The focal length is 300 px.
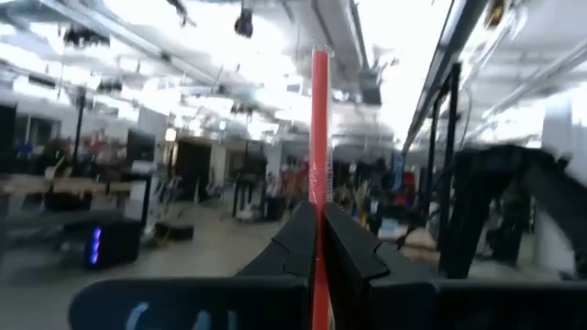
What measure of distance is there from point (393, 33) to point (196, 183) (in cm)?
405.4

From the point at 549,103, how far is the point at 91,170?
249.04 inches

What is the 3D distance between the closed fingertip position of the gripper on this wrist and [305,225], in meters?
0.03

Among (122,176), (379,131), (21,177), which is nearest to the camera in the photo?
(21,177)

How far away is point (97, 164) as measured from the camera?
3.89 meters

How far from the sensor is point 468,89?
176.33 inches

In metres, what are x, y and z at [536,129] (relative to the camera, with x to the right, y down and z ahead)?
(3.703, -0.595, 4.524)

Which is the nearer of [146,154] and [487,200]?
[487,200]

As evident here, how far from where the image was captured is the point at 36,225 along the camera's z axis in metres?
3.02

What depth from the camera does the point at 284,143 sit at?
18.548 feet

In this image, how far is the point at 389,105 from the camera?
16.436 feet

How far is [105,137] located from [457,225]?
493.8 cm

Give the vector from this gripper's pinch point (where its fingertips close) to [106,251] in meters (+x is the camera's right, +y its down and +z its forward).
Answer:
(-2.114, 0.910, 3.171)

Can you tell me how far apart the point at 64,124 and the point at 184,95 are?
6.042ft

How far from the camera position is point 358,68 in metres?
4.14

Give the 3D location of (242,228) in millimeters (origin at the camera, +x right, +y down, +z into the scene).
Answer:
(-960, 1094, 5380)

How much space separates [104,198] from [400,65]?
4.20 meters

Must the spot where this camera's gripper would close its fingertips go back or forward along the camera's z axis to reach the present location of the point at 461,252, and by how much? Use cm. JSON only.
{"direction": "forward", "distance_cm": 39.7}

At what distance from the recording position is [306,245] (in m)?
0.07

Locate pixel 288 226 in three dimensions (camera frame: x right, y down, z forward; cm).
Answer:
(-0.2, 1.6, 8.4)

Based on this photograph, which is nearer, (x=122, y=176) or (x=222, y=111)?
(x=122, y=176)

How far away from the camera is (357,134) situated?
5158 millimetres

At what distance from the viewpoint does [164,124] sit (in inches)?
203.47

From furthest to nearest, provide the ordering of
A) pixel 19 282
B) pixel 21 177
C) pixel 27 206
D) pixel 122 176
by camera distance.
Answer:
pixel 122 176 → pixel 27 206 → pixel 21 177 → pixel 19 282

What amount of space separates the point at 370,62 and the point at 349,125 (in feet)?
4.53

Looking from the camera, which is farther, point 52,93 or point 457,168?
point 52,93

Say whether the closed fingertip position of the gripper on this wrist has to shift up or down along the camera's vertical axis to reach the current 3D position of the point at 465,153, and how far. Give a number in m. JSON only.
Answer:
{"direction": "up", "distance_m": 0.043}
